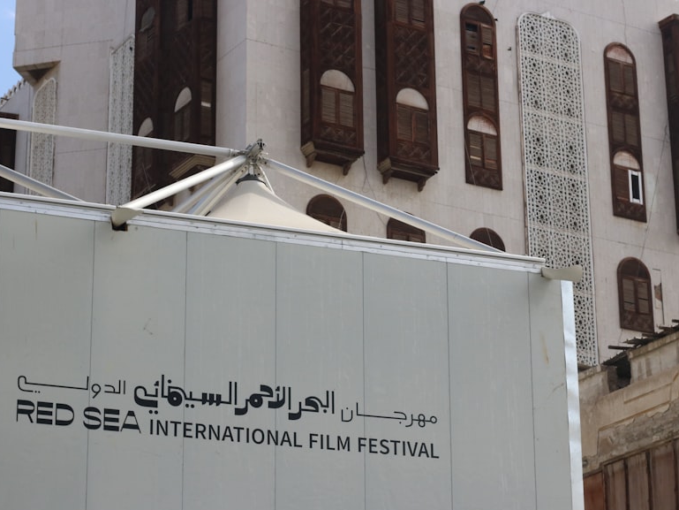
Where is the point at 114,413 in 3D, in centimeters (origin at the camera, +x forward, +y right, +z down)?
(1405, -204, 143)

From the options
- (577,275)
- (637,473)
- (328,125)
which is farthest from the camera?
(328,125)

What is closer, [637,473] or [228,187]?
[228,187]

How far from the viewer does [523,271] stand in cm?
1612

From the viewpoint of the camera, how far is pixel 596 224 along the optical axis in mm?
37713

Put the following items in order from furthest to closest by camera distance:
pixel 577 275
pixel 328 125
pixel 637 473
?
1. pixel 328 125
2. pixel 637 473
3. pixel 577 275

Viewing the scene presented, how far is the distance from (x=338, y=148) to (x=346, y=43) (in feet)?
8.42

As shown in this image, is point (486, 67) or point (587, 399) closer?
point (587, 399)

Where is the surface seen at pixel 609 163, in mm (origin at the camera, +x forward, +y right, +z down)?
(38606, 6785, -2306)

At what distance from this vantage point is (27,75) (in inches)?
1613

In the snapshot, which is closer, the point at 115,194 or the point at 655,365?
the point at 655,365

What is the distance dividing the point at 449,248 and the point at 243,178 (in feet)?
11.8

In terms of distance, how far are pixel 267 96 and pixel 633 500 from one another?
42.1 feet

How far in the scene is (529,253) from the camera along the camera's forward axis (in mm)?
36503

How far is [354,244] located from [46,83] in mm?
26589

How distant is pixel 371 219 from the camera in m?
34.4

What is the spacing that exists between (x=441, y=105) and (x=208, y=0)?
5.90 metres

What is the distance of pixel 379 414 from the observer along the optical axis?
15099 millimetres

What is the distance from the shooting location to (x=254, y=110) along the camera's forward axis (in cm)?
3351

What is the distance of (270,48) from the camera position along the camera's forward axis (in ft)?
113

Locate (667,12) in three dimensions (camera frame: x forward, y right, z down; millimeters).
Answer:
(40838, 8734, -6434)

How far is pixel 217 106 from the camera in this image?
114 feet

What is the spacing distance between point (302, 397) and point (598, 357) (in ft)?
72.0
